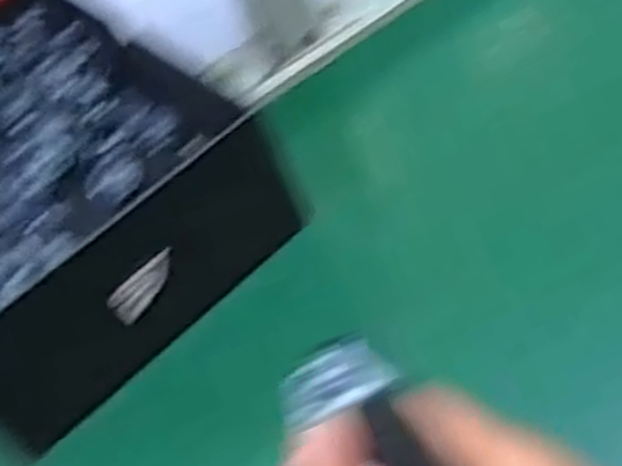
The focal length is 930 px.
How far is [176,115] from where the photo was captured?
596 millimetres

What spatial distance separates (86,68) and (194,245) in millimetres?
162

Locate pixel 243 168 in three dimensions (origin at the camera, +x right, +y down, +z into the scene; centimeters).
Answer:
(-3.2, -3.5, 50.7)

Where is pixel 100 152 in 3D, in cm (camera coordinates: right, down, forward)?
(-12.0, -5.0, 59.6)

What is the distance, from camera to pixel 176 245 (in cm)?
49.9

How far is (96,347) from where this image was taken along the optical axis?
482 mm

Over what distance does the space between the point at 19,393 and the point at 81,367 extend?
2.8cm

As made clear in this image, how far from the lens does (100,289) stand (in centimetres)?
47.3

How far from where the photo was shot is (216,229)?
509mm

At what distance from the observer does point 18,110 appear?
0.610 m

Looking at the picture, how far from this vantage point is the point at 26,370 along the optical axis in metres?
0.464

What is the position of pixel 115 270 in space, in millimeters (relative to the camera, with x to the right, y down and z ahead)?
(-88, 16, 478)

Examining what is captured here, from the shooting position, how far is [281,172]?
522 millimetres

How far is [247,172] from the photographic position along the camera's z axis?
51.0 cm
